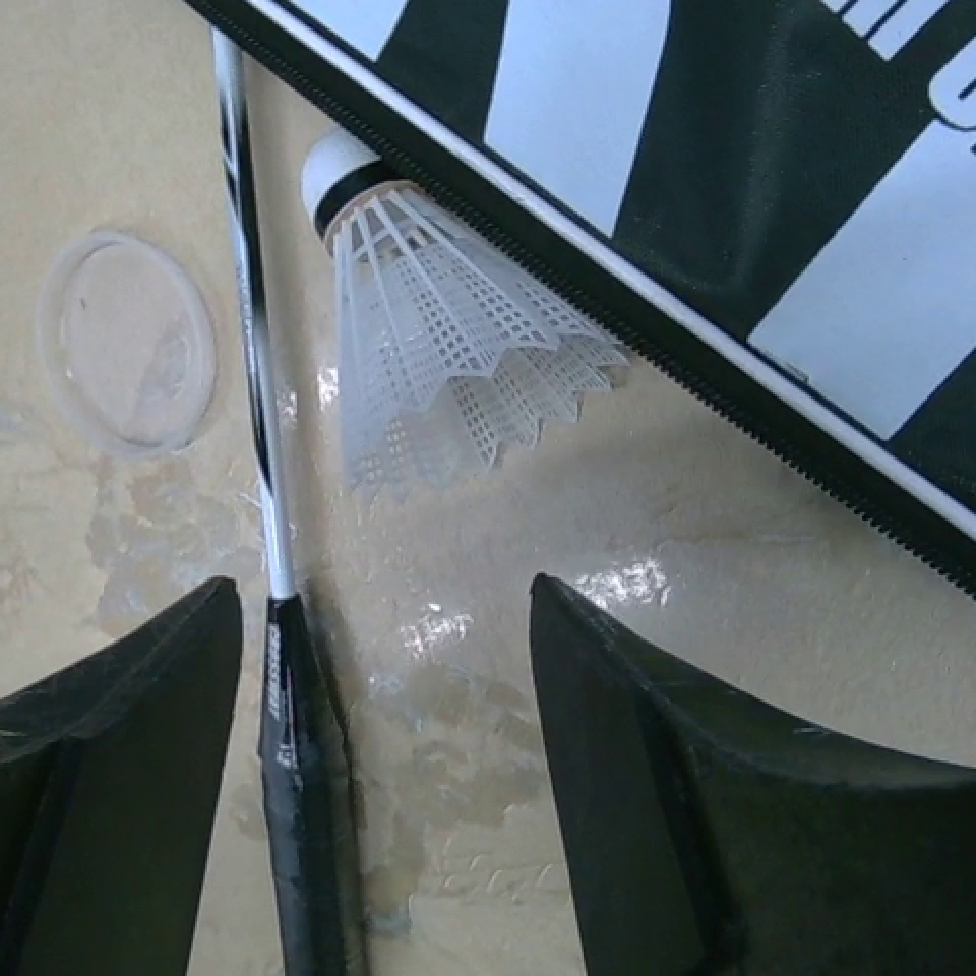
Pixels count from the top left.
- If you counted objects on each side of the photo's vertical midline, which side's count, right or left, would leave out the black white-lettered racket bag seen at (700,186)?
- Left
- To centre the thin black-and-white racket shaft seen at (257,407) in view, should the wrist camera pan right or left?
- Left
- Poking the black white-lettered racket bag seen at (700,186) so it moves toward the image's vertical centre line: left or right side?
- Right
